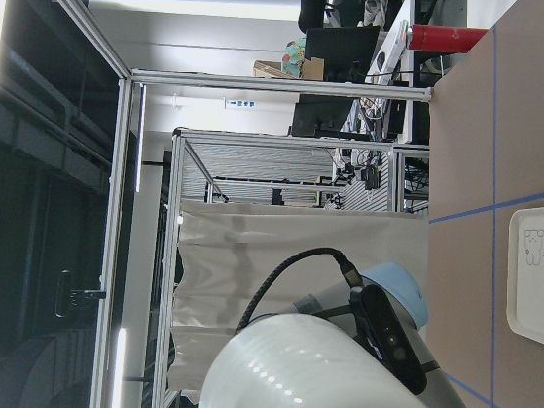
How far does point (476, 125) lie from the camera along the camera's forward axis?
3.495 ft

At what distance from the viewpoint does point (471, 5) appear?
1.370 metres

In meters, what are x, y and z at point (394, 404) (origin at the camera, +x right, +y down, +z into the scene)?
(0.045, 0.074, 0.168)

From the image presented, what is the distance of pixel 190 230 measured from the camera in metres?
1.927

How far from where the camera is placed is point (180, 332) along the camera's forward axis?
6.176ft

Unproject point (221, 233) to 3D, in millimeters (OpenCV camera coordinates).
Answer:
(-212, 123, 1923)

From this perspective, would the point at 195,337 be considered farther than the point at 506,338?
Yes

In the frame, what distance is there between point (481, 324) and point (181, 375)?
51.70 inches

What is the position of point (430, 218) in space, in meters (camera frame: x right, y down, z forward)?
(0.461, 0.042, 1.331)

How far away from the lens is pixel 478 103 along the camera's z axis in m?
1.061

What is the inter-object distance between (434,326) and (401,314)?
909 mm

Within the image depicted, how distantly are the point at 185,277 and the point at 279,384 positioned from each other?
1793 mm

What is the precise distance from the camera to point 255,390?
0.189 meters

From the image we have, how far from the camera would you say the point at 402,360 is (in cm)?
34.1

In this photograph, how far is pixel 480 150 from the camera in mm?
1033

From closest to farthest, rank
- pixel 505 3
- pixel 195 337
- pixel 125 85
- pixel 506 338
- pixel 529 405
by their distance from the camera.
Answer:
pixel 529 405, pixel 506 338, pixel 505 3, pixel 125 85, pixel 195 337

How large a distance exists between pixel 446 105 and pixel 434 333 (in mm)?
625

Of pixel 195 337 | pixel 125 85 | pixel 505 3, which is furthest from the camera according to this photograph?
pixel 195 337

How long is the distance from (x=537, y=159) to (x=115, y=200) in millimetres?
1053

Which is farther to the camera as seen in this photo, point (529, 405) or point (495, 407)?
point (495, 407)

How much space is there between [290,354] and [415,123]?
1.940 metres

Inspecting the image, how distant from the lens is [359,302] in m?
0.342
